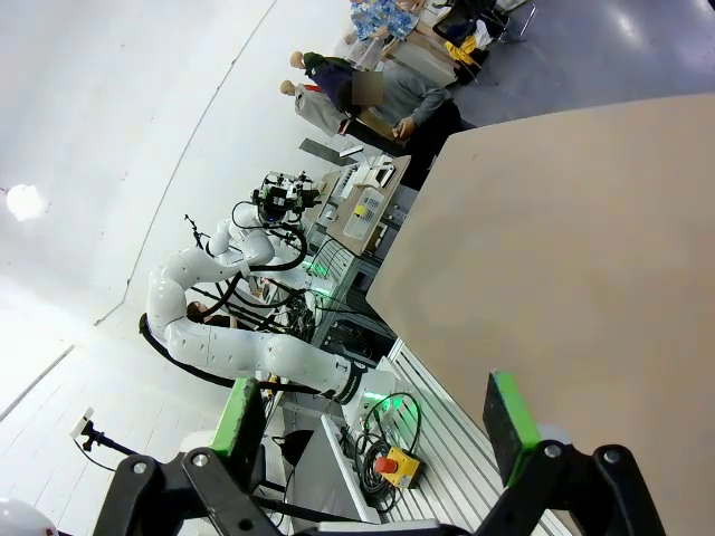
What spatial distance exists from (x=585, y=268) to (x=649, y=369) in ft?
0.644

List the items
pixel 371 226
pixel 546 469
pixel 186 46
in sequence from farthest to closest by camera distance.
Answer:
pixel 186 46 → pixel 371 226 → pixel 546 469

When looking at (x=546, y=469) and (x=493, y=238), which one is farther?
(x=493, y=238)

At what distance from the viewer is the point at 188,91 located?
3306mm

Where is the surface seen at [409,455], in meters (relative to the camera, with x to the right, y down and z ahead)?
(0.121, 0.431, 0.900)

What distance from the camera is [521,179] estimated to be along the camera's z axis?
768mm

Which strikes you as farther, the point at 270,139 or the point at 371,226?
the point at 270,139

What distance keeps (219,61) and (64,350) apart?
9.486 feet

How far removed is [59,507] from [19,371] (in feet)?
4.151

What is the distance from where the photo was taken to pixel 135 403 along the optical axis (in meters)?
2.453

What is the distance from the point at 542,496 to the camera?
8.2cm

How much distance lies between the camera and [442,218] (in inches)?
40.28

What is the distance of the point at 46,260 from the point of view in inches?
132.00

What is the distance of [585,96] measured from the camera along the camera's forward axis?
2.008 m

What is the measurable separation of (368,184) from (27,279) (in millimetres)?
3775

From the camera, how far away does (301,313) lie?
2264 mm

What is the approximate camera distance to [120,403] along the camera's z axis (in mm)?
2351

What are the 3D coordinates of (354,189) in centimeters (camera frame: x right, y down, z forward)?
(-2.5, -51.0, 235.4)

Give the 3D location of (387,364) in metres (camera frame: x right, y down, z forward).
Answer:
(0.089, 0.280, 1.247)

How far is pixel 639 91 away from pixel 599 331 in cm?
191.1

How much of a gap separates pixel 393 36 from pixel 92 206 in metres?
3.309

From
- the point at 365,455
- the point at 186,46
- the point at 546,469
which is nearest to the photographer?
the point at 546,469

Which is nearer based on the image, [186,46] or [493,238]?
[493,238]
